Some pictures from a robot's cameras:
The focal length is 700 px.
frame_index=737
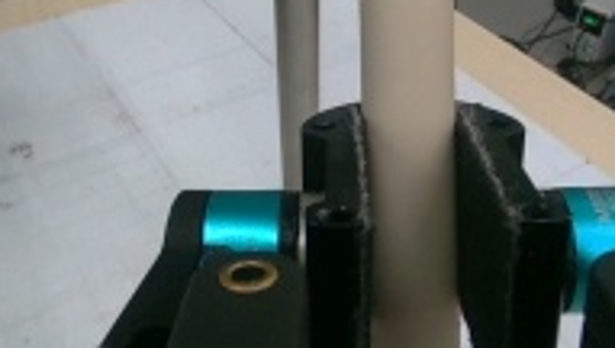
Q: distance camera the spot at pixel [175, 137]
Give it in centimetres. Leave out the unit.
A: 51.3
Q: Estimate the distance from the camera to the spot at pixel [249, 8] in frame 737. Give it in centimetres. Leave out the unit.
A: 66.3
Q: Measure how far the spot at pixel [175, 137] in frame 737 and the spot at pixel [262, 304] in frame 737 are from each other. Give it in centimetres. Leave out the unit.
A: 46.2
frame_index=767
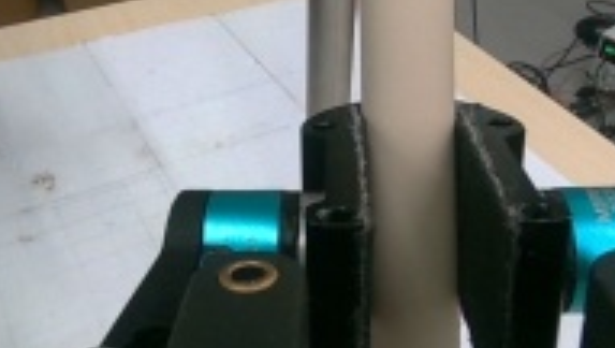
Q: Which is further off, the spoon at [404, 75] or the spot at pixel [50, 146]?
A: spot at pixel [50, 146]
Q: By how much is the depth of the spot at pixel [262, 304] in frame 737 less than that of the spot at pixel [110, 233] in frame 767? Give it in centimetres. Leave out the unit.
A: 40.3
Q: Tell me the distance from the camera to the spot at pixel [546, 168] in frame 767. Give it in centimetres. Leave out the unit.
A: 52.7
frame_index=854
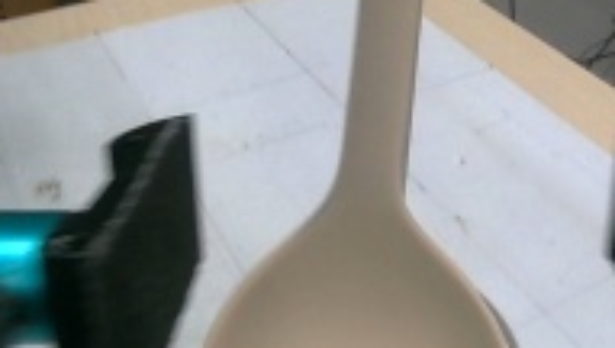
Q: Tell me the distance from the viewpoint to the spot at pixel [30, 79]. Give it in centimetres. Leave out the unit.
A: 54.3
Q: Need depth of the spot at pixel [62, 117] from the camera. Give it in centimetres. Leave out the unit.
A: 50.5
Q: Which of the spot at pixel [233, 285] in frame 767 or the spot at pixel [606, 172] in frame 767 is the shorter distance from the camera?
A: spot at pixel [233, 285] in frame 767
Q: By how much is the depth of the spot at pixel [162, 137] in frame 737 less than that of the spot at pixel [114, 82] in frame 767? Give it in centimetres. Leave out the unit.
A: 9.2
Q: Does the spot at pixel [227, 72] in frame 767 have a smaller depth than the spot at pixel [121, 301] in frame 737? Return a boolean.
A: False
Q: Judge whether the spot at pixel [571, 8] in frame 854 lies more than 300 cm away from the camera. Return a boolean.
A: False
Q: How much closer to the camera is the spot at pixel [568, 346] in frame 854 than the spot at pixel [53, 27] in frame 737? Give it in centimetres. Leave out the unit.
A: 28.7
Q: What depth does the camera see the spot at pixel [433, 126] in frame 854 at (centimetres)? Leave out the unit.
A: 49.0
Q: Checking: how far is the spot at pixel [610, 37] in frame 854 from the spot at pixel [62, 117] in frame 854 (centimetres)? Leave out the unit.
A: 185.3
